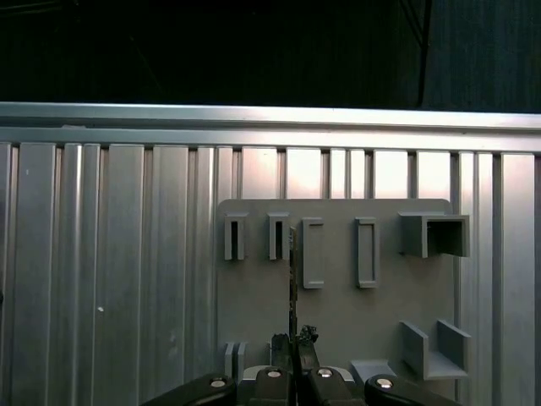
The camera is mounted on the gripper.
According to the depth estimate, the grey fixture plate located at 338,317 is 29.1 cm from the camera.
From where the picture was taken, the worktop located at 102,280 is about 29.2 cm away.
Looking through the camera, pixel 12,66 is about 110.9 cm away.
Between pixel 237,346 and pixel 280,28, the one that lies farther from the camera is pixel 280,28.
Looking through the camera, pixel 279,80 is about 112.6 cm away.
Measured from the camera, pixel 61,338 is 29.1 cm away.
